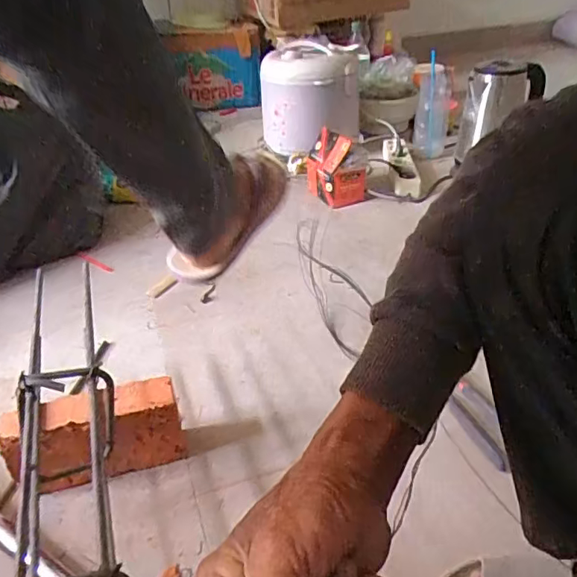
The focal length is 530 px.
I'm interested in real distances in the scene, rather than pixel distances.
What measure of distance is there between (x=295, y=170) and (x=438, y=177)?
34.5 cm

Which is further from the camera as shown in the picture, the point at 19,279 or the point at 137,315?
the point at 19,279

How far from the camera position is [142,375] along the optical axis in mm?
779

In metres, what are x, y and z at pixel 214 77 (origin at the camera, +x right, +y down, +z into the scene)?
(-0.234, -0.664, 1.683)

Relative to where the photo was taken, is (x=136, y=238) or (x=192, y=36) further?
(x=192, y=36)

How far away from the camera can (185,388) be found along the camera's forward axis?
74.2 centimetres

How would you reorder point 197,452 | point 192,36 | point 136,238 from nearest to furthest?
point 197,452 < point 136,238 < point 192,36

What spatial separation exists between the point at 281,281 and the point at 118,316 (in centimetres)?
28.3

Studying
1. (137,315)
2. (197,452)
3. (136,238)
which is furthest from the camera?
(136,238)

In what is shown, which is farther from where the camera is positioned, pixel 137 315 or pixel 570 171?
pixel 137 315

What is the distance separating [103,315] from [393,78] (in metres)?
1.184

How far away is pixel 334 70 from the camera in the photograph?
4.162ft

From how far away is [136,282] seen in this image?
97.2 cm

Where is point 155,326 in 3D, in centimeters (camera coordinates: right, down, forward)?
(-21.5, 6.1, 86.2)

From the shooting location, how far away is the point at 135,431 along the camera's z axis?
0.597 m

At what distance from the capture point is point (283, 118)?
1350 millimetres

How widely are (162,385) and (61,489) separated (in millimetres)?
159

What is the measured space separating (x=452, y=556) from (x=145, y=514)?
13.11 inches

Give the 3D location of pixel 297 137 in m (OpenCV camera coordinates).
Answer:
(0.023, -0.397, 1.402)

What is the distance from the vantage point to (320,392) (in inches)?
28.91

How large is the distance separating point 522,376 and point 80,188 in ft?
2.958

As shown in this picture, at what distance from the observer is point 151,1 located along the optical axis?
158.7cm

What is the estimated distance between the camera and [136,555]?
0.552m
